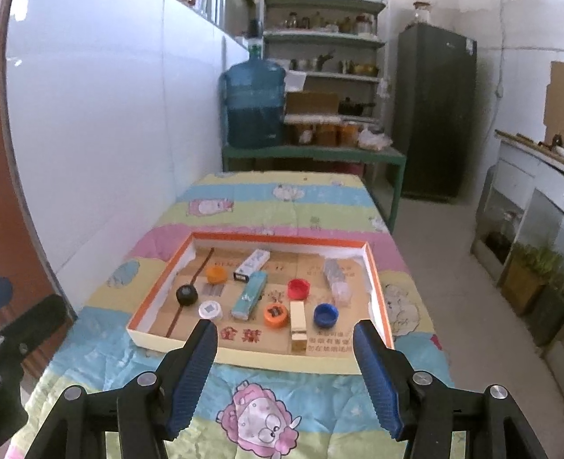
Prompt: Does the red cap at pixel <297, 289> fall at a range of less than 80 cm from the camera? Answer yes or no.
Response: yes

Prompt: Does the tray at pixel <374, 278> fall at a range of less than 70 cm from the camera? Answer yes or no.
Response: yes

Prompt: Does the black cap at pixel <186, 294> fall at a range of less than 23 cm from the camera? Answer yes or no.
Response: no

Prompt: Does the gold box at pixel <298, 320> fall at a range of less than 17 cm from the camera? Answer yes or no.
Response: no

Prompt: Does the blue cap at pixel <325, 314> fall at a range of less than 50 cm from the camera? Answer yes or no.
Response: yes

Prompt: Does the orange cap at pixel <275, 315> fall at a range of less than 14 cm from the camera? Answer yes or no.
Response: no

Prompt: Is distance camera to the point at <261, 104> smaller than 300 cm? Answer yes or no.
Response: yes

